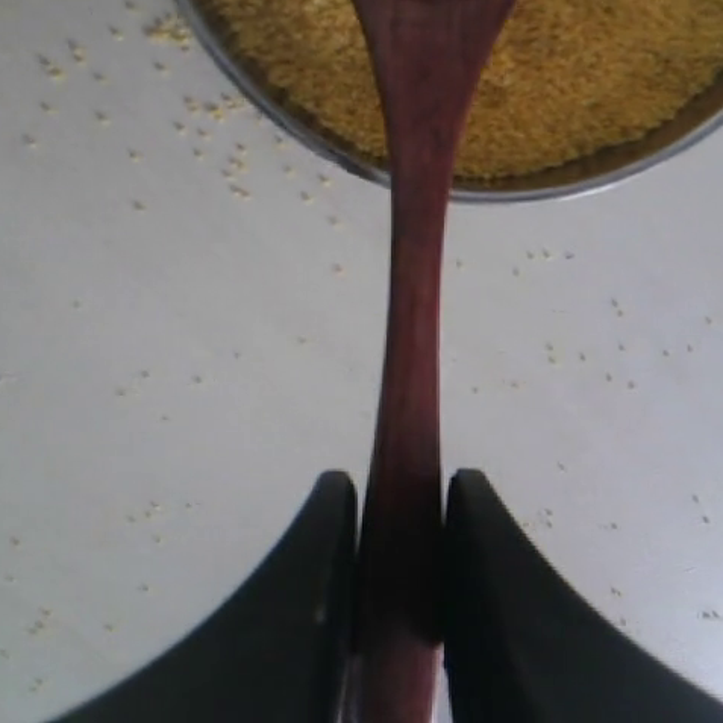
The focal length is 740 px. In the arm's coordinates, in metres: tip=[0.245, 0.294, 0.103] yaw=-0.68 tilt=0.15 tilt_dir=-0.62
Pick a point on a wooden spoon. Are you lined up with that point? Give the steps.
Wooden spoon: pixel (429, 41)
Spot straight below the gripper: (401, 525)
Offset right in the picture ≈ 0.003 m
Offset up in the picture ≈ 0.072 m
Picture right, in the arm's axes = (cos(yaw), sin(yaw)) = (cos(-0.68), sin(-0.68)) = (0.778, -0.629)
Picture up, in the arm's axes = (-sin(yaw), cos(yaw)) = (0.629, 0.778)
Move = offset right · picture right + offset up · picture up = 0.003 · (0.778, -0.629) + 0.072 · (0.629, 0.778) = (0.048, 0.054) m
New position = tip + move = (0.245, 0.294) + (0.048, 0.054) = (0.293, 0.348) m
Length of the move = √(0.048² + 0.054²) = 0.072 m
Lined up (within 0.02 m)? 0.072 ≥ 0.02, so no
